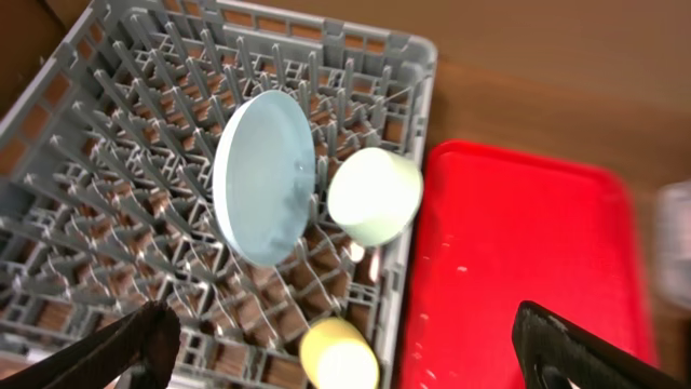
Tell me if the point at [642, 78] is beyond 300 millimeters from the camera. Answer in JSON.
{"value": true}
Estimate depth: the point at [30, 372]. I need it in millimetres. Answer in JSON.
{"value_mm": 59}
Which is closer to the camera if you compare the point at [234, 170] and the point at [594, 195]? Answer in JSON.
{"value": "point at [234, 170]"}
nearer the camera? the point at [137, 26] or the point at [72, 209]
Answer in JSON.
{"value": "point at [72, 209]"}
